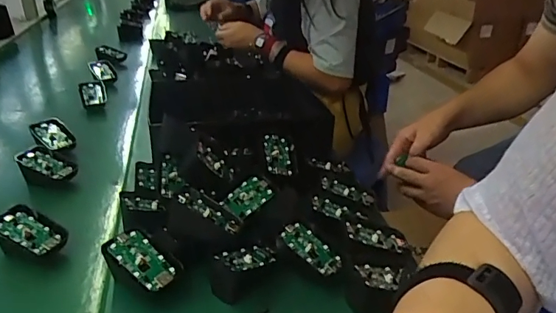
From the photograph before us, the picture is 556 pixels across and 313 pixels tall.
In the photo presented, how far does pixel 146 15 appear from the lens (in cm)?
151.5

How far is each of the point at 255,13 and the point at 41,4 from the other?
668 millimetres

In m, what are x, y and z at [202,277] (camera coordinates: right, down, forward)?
(-0.067, 0.107, 0.409)

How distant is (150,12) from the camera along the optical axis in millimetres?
1555

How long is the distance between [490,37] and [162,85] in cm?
230.5

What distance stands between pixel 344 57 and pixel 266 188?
0.576 meters

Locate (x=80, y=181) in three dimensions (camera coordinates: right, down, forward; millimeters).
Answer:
(-253, 33, 593)

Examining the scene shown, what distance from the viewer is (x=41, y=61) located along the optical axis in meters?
1.334

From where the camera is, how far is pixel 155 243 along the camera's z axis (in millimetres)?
418

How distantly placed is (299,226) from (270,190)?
2.19 inches

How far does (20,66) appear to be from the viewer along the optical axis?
1236mm

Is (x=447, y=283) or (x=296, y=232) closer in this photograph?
(x=447, y=283)

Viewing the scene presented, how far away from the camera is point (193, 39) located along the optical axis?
1242 millimetres

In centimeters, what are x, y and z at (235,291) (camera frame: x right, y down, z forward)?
(-3.8, 11.9, 40.9)

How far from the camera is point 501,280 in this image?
0.925ft

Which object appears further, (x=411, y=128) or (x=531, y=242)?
(x=411, y=128)

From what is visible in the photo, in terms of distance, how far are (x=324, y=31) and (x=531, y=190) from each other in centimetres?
72.1

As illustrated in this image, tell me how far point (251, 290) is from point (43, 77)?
3.938ft

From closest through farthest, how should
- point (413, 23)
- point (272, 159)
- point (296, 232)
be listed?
point (296, 232) < point (272, 159) < point (413, 23)

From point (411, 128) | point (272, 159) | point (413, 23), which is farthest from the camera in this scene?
point (413, 23)

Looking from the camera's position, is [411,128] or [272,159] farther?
[411,128]

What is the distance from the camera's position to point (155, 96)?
72.0cm

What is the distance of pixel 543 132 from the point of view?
0.891ft
